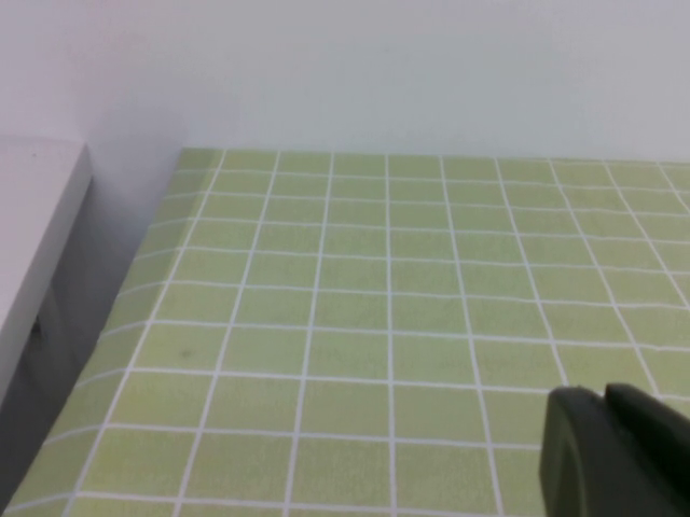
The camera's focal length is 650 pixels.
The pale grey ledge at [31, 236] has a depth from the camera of 518 mm.
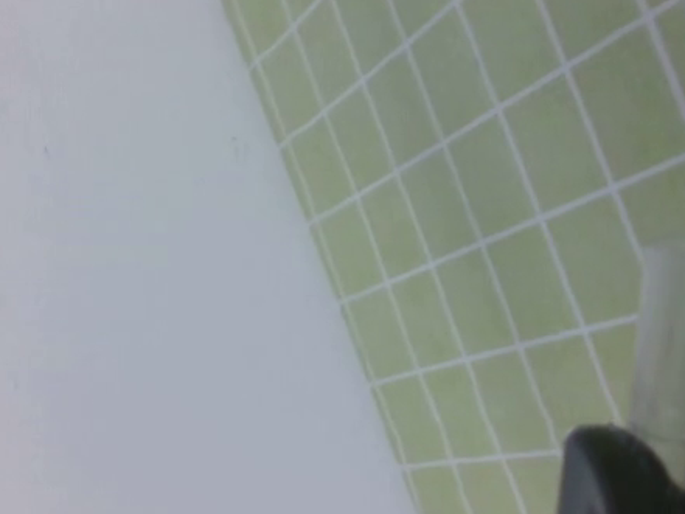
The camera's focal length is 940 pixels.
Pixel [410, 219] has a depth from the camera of 478 mm.
